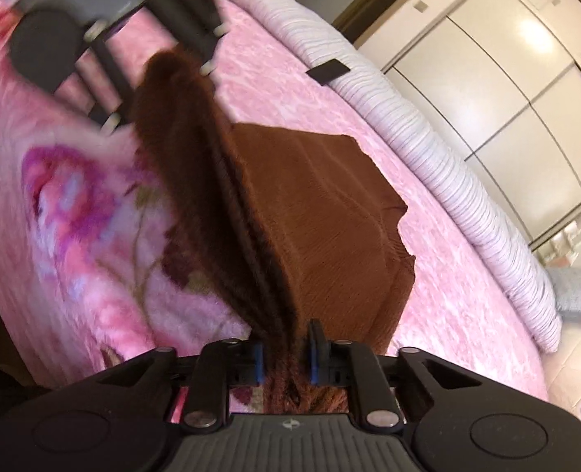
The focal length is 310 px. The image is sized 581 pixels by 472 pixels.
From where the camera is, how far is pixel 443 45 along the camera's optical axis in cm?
177.1

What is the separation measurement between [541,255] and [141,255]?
2.479 metres

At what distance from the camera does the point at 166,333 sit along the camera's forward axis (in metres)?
0.151

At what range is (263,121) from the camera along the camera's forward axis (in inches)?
16.30

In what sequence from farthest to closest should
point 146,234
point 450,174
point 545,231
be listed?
point 545,231 > point 450,174 > point 146,234

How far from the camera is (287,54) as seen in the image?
906 millimetres

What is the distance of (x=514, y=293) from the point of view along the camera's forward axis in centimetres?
87.2

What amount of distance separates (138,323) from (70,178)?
10.9cm

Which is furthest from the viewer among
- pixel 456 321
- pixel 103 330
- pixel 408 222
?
pixel 408 222

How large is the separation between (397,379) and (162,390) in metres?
0.068

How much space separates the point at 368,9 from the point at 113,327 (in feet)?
13.546

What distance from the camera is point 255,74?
0.563m

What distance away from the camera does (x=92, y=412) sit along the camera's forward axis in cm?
4.7

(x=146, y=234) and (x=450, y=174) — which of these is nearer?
(x=146, y=234)

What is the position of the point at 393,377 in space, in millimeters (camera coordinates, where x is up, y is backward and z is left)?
(-43, -83, -32)

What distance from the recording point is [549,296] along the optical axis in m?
0.856

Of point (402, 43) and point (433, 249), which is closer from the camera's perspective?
point (433, 249)

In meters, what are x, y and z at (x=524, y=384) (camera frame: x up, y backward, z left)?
(-0.375, -0.551, -0.617)

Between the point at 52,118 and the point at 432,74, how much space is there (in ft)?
7.951

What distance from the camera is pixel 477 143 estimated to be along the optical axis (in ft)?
6.337

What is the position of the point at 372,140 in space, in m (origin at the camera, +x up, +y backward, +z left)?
(0.265, -0.790, -0.224)

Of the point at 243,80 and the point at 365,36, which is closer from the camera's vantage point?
the point at 243,80

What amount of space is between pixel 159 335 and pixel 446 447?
14.7 cm
